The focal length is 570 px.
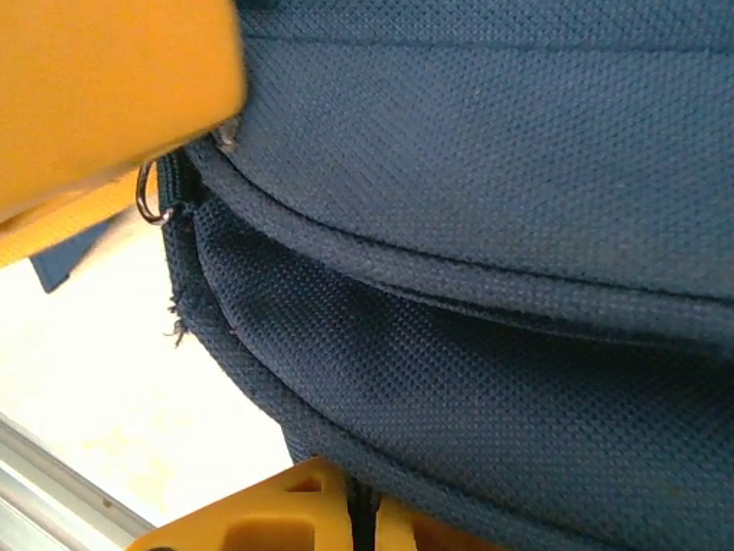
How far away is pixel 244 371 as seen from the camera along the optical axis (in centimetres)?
7.4

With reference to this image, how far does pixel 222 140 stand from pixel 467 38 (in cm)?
3.2

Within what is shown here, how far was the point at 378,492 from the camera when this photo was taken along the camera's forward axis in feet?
0.242

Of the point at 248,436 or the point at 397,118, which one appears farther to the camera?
the point at 248,436

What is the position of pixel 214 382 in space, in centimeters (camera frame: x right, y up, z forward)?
(-5.8, -4.1, 21.6)

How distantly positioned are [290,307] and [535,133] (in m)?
0.036

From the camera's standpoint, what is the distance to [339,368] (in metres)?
0.069

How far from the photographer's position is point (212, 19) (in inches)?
2.47

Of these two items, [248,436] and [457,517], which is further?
[248,436]

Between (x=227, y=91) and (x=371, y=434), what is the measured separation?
43 mm

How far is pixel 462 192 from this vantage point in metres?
0.063

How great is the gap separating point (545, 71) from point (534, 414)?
3.7 cm

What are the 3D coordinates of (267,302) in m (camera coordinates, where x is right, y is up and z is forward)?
(-0.013, -0.003, 0.074)

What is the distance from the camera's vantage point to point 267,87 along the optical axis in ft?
0.238

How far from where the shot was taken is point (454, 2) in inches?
2.57

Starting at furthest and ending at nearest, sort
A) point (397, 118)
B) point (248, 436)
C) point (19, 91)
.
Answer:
point (248, 436)
point (397, 118)
point (19, 91)

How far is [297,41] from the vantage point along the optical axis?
0.240ft
